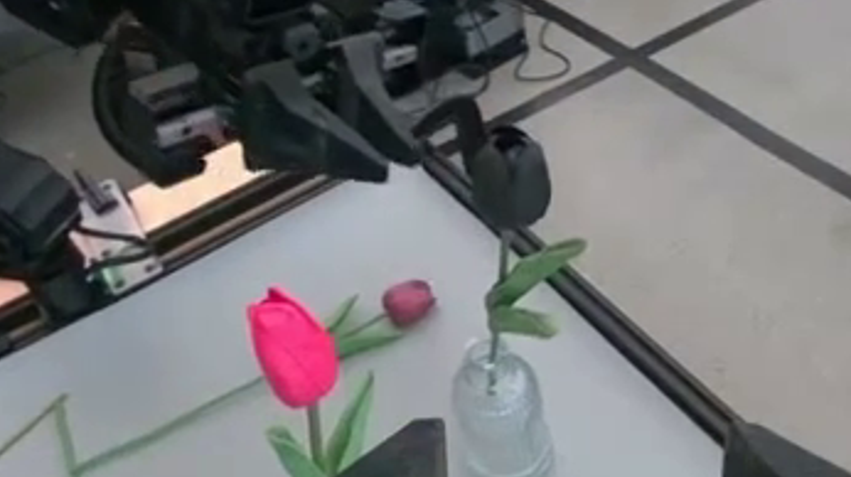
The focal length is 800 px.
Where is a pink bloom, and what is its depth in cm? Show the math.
Position in the image: (296, 347)
Endpoints: (259, 300), (323, 396)
Size in the image = sqrt((323 - 259)**2 + (396 - 300)**2) = 115 px
Actual size ~ 4.4 cm
Depth = focal length * actual size / size in the image = 800 * 4.4 / 115 = 30.6 cm
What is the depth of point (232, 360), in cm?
69.3
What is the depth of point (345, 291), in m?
0.730
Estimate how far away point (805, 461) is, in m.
0.092
